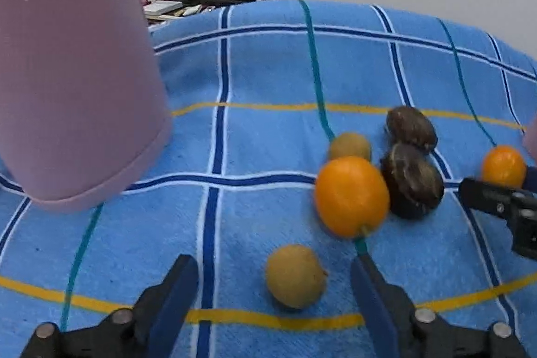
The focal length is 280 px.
(1) Say someone nudges the tall pink container at (49, 55) straight toward the middle of the picture. Would it slide right or left?
Solution: right
(2) When adding a border on one side to centre the tall pink container at (49, 55), which side is left without a border, right or left?
Solution: right
